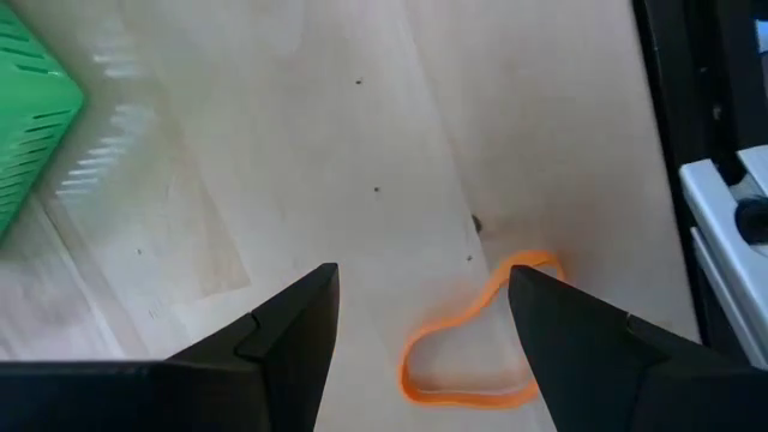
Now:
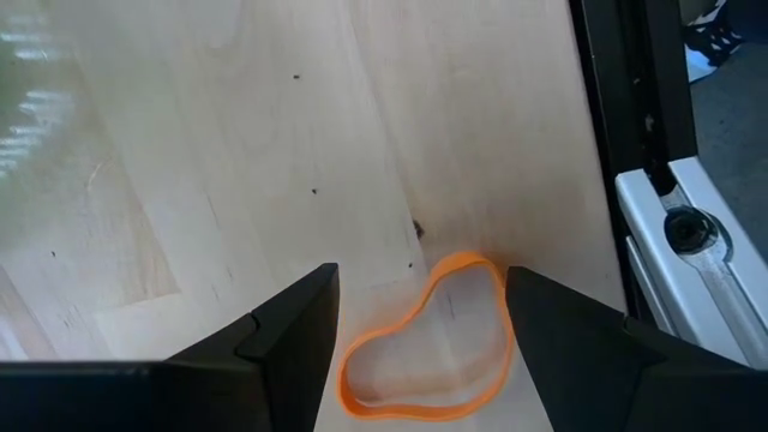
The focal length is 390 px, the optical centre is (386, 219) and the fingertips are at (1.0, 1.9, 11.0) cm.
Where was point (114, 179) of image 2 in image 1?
[191, 183]
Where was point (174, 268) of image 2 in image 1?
[246, 263]
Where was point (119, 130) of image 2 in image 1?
[194, 138]
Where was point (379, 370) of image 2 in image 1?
[440, 360]
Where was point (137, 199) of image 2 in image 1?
[212, 202]
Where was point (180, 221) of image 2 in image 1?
[251, 224]
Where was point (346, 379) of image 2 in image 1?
[407, 368]
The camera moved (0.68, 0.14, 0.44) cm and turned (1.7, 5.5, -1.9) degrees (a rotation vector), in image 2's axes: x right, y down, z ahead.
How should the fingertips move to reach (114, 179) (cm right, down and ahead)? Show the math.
In image 1: (191, 183)
Lens distortion: small
Corrected for the turn = (191, 183) rotated by (-1.7, -5.5, 1.9) degrees = (144, 186)
Disparity in x = 144 − 114 = 30 px
Pixels from centre = 144 − 386 = -242 px
Depth = (focal length × move right − pixels from centre × move ahead) / disparity = (390 × 0.68 − (-242) × 0.44) / 30 = (265.2 − (-106.48)) / 30 = 371.68 / 30 = 12.4 cm
Right of the camera ≈ -8.8 cm
Down from the camera ≈ -1.3 cm
Offset = (right, down, depth) − fingertips = (-8.8, -1.3, 12.4) − (1.0, 1.9, 11.0) = (-9.8, -3.2, 1.4) cm
Would the fingertips close on that exact spot? no
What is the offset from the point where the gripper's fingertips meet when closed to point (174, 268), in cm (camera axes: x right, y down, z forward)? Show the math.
In image 1: (246, 263)
Lens distortion: small
Corrected for the turn = (246, 263) rotated by (-1.7, -5.5, 1.9) degrees = (200, 271)
Disparity in x = 200 − 174 = 26 px
Pixels from centre = 200 − 386 = -186 px
Depth = (focal length × move right − pixels from centre × move ahead) / disparity = (390 × 0.68 − (-186) × 0.44) / 26 = (265.2 − (-81.84)) / 26 = 347.04 / 26 = 13.3 cm
Right of the camera = (x − centre x) × depth / focal length = (174 − 386) × 13.3 / 390 = -7.2 cm
Down from the camera = (y − centre y) × depth / focal length = (268 − 219) × 13.3 / 390 = 1.7 cm
Offset = (right, down, depth) − fingertips = (-7.2, 1.7, 13.3) − (1.0, 1.9, 11.0) = (-8.2, -0.2, 2.3) cm
Would the fingertips close on that exact spot? no
